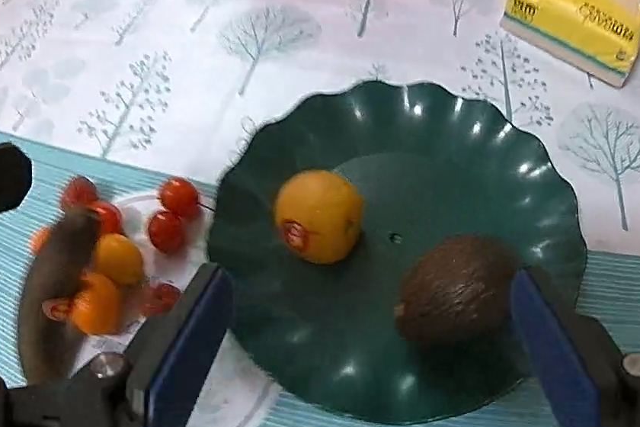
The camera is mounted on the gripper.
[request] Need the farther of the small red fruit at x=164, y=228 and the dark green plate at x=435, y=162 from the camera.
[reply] dark green plate
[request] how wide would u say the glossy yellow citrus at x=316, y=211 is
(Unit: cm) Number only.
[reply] 5.3
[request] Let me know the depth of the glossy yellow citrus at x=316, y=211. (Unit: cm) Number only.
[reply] 25.8
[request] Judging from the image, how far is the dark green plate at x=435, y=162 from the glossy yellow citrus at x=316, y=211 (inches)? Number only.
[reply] 4.4
